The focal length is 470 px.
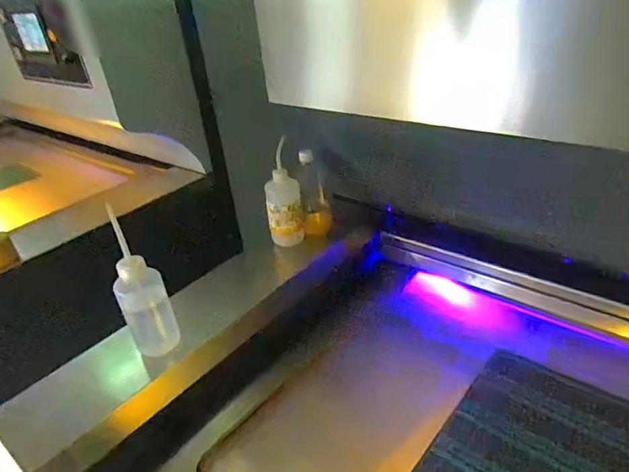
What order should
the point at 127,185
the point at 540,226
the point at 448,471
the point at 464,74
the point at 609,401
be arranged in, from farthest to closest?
the point at 464,74
the point at 127,185
the point at 540,226
the point at 609,401
the point at 448,471

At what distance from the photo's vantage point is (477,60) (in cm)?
233.8

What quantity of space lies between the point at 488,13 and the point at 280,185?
174.7 cm

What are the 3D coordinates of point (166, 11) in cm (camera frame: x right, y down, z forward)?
(-40.4, -61.3, 129.5)

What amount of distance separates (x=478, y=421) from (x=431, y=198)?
1.724 ft

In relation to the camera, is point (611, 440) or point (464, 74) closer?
point (611, 440)

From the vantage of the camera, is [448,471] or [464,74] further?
[464,74]

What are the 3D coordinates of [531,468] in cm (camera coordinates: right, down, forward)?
(33.9, 36.2, 74.0)

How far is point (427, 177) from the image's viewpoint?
1119 mm

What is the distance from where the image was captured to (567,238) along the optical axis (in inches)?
42.44

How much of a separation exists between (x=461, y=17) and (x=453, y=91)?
0.355 m

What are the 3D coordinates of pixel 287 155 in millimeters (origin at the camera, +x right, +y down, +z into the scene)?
(-56, -170, 1005)

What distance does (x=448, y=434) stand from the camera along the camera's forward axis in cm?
78.5

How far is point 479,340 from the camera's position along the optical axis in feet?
3.884

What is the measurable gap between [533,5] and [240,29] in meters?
1.233

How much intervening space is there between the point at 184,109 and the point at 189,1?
0.990ft

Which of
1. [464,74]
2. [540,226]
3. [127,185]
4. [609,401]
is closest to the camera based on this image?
[609,401]

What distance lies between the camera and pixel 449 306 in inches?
47.10

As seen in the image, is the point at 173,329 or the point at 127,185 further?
the point at 127,185

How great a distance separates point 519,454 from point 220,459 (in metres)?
0.486

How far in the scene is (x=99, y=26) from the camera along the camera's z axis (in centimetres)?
117.6

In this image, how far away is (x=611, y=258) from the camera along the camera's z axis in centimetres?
103.3

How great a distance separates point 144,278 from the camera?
78.0cm
